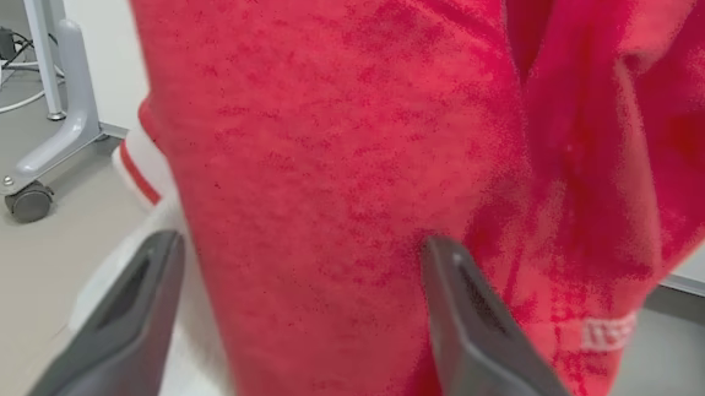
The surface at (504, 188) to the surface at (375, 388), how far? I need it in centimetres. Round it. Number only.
5
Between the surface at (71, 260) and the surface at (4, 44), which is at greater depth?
surface at (4, 44)
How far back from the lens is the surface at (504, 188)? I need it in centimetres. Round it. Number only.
11
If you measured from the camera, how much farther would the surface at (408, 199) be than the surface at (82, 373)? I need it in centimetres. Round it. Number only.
4
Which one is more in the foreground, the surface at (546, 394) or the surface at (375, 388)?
surface at (546, 394)
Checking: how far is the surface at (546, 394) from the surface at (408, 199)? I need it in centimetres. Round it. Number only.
4
